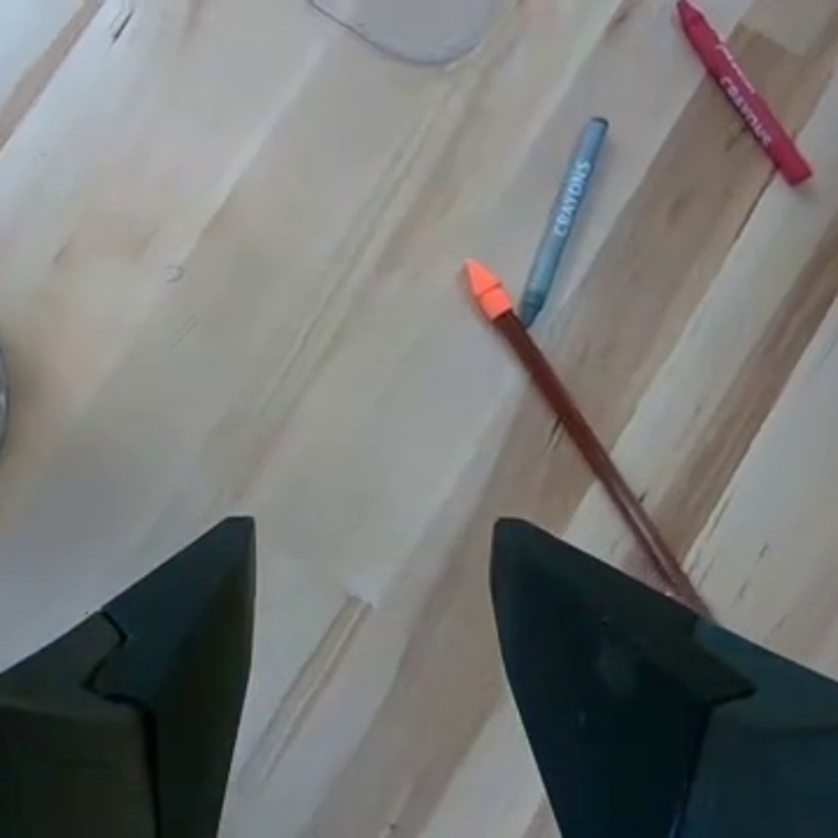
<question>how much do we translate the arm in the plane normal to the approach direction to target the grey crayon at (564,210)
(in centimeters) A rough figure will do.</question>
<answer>right 9; up 3</answer>
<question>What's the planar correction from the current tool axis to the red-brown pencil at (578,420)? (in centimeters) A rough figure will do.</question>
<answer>right 9; down 4</answer>
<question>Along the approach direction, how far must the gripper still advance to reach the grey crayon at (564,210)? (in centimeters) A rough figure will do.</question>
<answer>21</answer>
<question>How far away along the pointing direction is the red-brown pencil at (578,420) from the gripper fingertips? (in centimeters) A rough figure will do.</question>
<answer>17</answer>
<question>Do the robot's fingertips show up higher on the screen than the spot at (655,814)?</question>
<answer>yes</answer>
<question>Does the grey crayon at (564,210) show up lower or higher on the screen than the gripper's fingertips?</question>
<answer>higher</answer>
